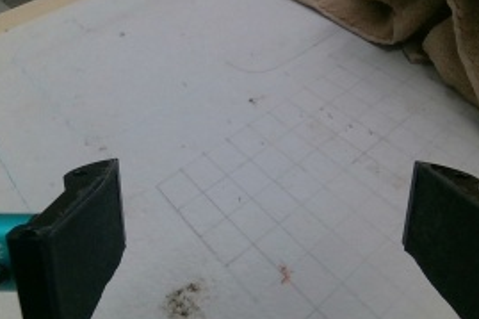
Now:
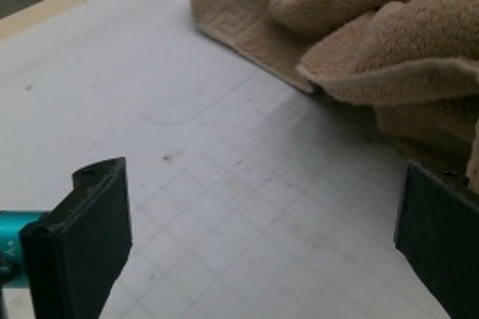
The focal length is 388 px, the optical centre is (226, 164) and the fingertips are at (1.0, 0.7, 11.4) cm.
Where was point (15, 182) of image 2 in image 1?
[113, 112]
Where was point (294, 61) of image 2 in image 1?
[378, 23]
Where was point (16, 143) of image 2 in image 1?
[113, 80]
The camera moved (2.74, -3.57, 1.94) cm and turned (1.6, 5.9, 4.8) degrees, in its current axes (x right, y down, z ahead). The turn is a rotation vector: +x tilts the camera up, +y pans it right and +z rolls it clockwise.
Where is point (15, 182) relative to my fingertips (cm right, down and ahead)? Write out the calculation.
In image 1: (113, 112)
Lens distortion: small
Without the rotation = (113, 112) rotated by (-1.6, -5.9, -4.8) degrees = (65, 133)
Shift in x = 65 - 15 = 50 px
Pixels from centre = 65 - 226 = -161 px
Depth = (focal length * move right - pixels from centre * move ahead) / shift = (388 * 2.74 - (-161) * 1.94) / 50 = (1063.12 - (-312.34)) / 50 = 1375.46 / 50 = 27.5 cm
Right of the camera = (x - centre x) * depth / focal length = (15 - 226) * 27.5 / 388 = -15.0 cm
Down from the camera = (y - centre y) * depth / focal length = (182 - 164) * 27.5 / 388 = 1.3 cm
From the fingertips = (right, down, depth) - fingertips = (-15.0, 1.3, 27.5) - (1.0, 0.7, 11.4) = (-16.0, 0.6, 16.1) cm
If I closed now, would that point be between the fingertips? no
